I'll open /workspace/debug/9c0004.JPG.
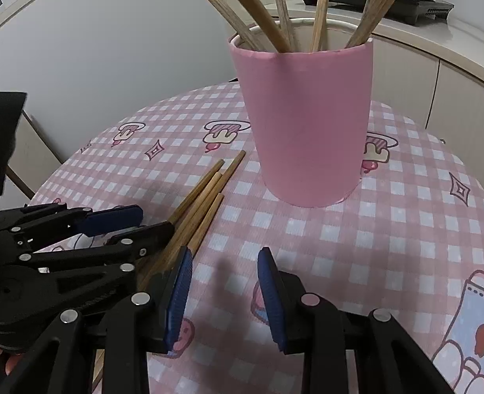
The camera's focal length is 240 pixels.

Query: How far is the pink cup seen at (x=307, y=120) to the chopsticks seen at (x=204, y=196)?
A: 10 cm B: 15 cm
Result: A: 10 cm
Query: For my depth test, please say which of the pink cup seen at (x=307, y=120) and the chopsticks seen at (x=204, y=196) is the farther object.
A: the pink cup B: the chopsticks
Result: B: the chopsticks
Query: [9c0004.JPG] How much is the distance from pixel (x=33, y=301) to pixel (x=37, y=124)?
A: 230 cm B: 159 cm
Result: B: 159 cm
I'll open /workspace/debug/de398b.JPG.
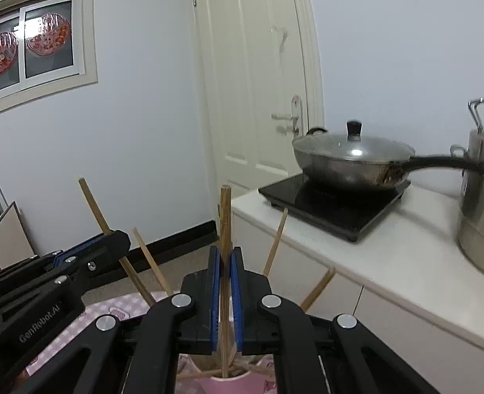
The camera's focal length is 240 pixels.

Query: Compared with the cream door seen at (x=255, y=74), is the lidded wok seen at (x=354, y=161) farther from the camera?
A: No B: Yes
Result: A: No
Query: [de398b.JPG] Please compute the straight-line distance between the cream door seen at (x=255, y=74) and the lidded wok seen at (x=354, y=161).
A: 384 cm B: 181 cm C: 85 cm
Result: C: 85 cm
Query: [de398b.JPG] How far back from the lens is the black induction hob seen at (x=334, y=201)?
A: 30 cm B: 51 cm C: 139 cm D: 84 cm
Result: B: 51 cm
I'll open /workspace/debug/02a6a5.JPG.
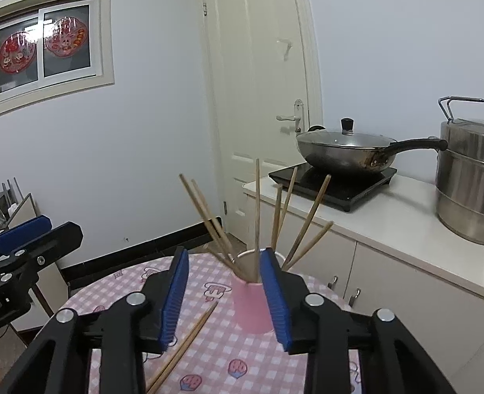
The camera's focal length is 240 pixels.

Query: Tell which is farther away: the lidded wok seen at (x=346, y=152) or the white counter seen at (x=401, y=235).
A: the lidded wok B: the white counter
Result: A: the lidded wok
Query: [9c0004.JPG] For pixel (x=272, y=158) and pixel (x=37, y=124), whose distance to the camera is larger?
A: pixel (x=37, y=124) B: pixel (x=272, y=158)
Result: A: pixel (x=37, y=124)
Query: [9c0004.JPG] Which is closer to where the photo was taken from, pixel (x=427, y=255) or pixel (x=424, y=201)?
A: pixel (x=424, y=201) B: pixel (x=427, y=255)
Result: B: pixel (x=427, y=255)
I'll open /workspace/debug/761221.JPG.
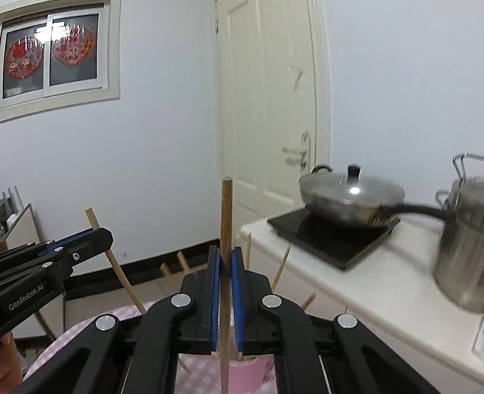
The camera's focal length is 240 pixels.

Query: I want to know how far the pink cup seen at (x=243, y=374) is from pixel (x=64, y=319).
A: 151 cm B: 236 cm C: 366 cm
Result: A: 151 cm
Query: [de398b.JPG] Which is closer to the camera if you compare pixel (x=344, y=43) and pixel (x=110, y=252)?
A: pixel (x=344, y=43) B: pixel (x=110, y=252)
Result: B: pixel (x=110, y=252)
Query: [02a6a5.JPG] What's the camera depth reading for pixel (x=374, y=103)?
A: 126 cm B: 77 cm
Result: B: 77 cm
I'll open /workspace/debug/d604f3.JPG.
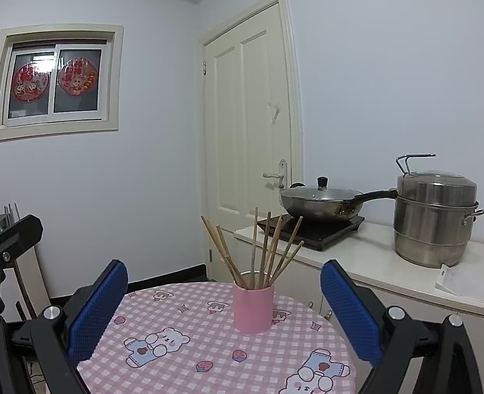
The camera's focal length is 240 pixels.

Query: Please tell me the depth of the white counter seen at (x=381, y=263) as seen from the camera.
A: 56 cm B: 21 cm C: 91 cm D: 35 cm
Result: A: 56 cm
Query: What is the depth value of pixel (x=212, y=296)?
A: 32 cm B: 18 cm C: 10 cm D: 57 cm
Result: D: 57 cm
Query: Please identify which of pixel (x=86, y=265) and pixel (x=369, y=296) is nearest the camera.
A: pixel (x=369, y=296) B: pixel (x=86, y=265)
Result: A: pixel (x=369, y=296)
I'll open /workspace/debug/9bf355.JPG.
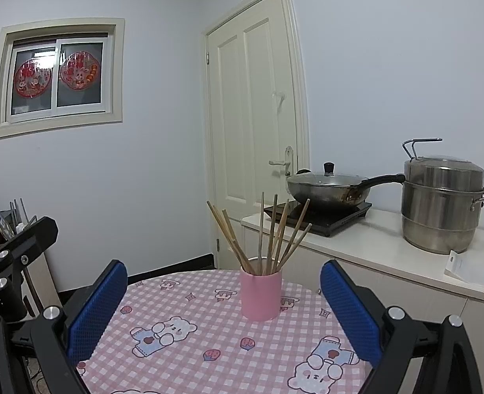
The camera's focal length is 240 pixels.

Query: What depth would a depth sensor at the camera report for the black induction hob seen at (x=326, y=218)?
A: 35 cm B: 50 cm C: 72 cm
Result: C: 72 cm
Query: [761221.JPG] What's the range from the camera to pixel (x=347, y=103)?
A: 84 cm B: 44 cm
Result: A: 84 cm
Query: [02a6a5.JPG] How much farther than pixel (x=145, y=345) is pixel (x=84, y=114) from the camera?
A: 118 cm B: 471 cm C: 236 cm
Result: A: 118 cm
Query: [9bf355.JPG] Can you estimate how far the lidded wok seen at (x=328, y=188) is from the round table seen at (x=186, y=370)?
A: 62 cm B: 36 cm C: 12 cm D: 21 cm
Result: A: 62 cm
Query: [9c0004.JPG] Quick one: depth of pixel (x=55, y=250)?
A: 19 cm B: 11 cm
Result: A: 19 cm
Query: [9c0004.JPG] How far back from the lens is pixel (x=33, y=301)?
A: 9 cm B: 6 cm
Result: B: 6 cm
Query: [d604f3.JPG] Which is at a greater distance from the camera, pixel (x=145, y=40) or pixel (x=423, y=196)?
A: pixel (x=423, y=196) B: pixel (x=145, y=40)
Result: B: pixel (x=145, y=40)
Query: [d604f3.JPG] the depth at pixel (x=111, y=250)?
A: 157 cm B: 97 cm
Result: A: 157 cm
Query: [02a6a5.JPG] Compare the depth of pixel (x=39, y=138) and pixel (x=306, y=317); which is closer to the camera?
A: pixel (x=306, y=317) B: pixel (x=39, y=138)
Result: A: pixel (x=306, y=317)
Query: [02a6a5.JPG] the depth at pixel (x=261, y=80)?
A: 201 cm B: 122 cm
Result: B: 122 cm
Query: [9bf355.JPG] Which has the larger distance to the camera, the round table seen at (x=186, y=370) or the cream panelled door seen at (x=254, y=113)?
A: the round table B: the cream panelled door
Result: B: the cream panelled door
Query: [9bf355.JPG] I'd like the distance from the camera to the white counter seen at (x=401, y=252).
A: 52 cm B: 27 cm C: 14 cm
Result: A: 52 cm
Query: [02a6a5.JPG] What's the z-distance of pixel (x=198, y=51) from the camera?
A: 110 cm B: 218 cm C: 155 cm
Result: C: 155 cm
